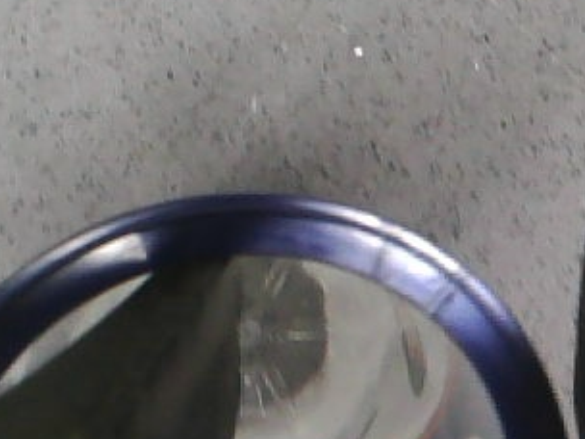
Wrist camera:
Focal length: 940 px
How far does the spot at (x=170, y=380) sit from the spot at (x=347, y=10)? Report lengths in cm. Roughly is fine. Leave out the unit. 28
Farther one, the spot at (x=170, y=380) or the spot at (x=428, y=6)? spot at (x=428, y=6)
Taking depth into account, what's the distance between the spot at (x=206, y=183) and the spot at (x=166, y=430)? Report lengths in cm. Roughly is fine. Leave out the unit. 25
